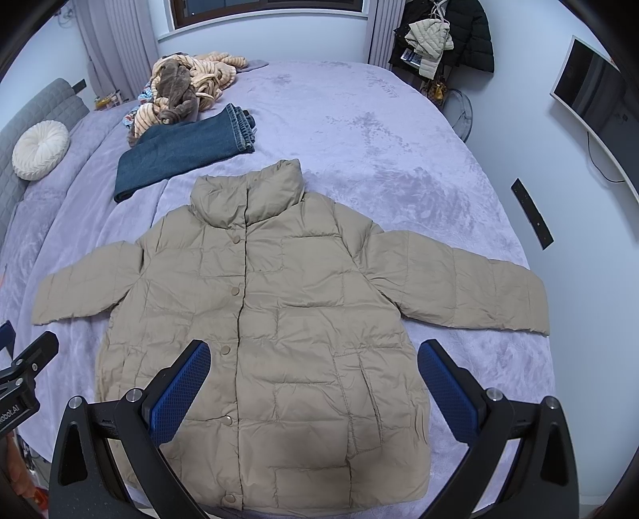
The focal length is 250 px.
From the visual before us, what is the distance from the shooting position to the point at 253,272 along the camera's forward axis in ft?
1.236

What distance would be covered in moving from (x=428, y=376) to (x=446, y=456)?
305 mm

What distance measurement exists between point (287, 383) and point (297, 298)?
121 mm

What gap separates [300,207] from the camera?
403mm

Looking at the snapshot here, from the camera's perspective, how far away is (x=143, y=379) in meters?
0.278

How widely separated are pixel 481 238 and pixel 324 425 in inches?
17.26

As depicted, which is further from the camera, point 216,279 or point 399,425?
point 216,279

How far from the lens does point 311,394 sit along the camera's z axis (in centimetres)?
27.9

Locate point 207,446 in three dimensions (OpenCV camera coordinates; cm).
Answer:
(-13.3, 22.1, 23.6)

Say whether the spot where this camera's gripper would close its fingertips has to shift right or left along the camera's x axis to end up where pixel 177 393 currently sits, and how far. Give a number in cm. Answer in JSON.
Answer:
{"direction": "left", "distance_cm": 5.0}

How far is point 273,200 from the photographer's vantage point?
1.296ft

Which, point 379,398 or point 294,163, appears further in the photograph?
point 294,163

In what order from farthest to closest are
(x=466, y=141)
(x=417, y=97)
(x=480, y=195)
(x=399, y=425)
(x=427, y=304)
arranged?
(x=466, y=141) > (x=417, y=97) > (x=480, y=195) > (x=427, y=304) > (x=399, y=425)

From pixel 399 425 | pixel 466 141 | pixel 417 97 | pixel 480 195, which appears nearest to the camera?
pixel 399 425

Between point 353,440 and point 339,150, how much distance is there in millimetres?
576

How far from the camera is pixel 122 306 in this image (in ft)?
1.092

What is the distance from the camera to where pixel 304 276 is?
0.365m

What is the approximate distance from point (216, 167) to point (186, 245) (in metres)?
0.227

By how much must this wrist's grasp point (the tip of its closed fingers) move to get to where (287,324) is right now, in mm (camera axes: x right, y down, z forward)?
(-34, 33, 198)

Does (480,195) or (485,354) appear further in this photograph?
(480,195)

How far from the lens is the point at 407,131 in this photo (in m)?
0.584

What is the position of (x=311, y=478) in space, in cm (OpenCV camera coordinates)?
(-0.1, 24.9, 22.2)

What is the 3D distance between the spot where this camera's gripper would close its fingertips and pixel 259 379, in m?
0.196

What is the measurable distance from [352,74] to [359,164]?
0.675 metres

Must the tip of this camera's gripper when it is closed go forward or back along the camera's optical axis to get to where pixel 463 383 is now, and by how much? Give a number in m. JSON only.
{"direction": "back", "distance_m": 0.060}

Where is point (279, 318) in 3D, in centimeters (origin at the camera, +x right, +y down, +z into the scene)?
(-4.4, 6.3, 33.3)

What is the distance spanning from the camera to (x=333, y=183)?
47.1 centimetres
